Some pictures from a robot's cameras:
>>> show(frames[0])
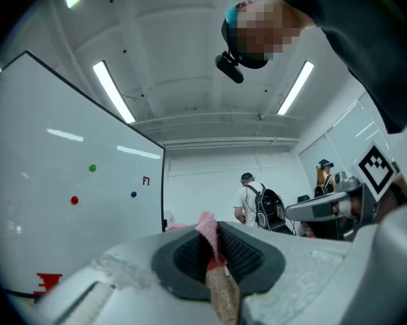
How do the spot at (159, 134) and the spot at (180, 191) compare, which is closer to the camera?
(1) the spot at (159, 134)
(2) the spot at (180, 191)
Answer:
(2) the spot at (180, 191)
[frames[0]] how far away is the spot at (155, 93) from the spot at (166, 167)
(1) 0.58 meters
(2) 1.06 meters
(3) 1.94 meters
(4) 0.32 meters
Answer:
(3) 1.94 meters
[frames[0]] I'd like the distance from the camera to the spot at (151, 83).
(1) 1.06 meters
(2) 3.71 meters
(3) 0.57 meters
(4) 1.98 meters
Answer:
(4) 1.98 meters
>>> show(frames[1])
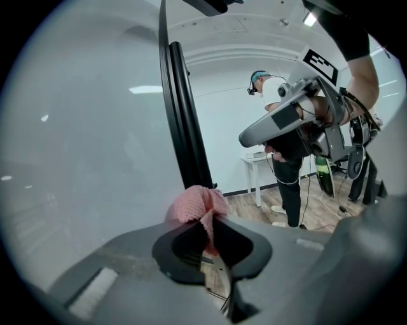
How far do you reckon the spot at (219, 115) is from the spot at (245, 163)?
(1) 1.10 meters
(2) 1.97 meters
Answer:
(1) 1.10 meters
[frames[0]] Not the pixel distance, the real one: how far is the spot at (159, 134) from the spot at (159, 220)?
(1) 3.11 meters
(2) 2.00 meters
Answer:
(1) 3.11 meters
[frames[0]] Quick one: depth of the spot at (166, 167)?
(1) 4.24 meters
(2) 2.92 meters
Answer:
(2) 2.92 meters
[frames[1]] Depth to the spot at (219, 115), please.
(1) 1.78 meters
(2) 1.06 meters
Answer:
(1) 1.78 meters
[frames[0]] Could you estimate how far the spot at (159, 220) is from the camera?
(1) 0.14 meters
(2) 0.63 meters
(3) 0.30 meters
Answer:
(2) 0.63 meters
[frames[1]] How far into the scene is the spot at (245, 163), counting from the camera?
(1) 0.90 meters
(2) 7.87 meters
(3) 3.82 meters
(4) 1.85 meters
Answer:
(4) 1.85 meters
